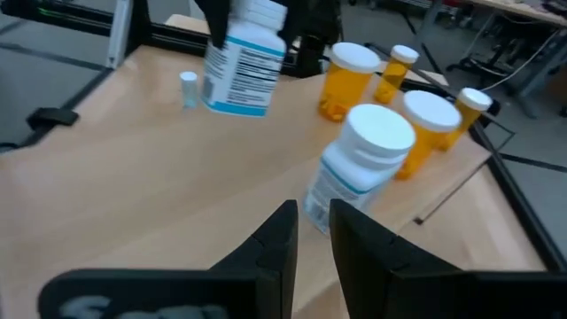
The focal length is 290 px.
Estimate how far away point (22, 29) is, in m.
2.032
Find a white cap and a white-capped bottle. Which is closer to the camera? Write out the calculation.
White cap: pixel (430, 111), depth: about 21.4 cm
White-capped bottle: pixel (363, 158), depth: about 15.4 cm
Depths: 15.4 < 21.4
Answer: white-capped bottle
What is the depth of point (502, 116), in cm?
248.6
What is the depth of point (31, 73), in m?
1.731
